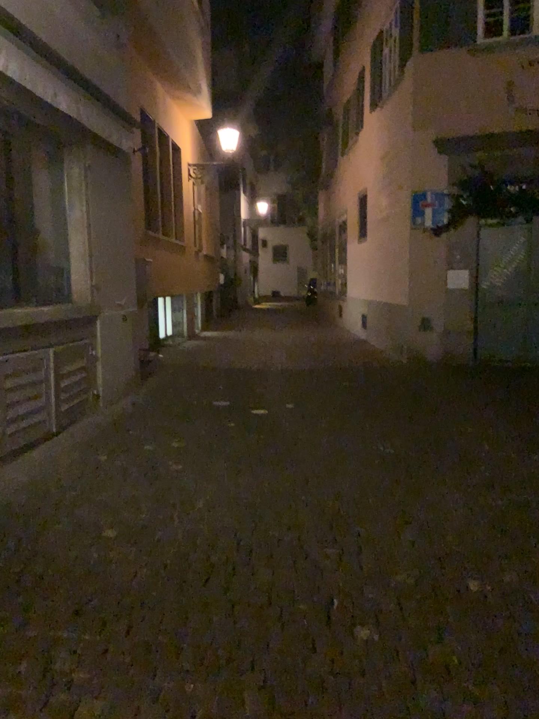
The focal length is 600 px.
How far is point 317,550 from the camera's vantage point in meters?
3.16

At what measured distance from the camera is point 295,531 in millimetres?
3395

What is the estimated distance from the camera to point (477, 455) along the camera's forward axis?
4824 millimetres

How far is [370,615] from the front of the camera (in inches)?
102

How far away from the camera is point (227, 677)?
2.17 metres

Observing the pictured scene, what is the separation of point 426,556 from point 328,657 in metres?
1.05

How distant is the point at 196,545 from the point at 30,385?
92.8 inches

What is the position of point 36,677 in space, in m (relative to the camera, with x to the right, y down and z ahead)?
(-0.82, 1.16, 2.14)

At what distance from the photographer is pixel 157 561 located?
297 centimetres

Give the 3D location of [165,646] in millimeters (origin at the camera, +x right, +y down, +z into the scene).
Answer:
(-398, 1140, 2330)

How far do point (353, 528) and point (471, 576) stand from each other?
71cm

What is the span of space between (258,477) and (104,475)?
3.51 ft

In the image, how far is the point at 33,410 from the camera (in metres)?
4.80

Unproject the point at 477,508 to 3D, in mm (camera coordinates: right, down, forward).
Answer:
(1320, 990, 3799)

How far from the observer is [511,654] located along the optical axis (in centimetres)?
236

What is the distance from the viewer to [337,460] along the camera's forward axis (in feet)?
15.2

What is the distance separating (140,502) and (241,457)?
1.11 m

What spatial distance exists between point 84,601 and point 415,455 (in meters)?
2.98
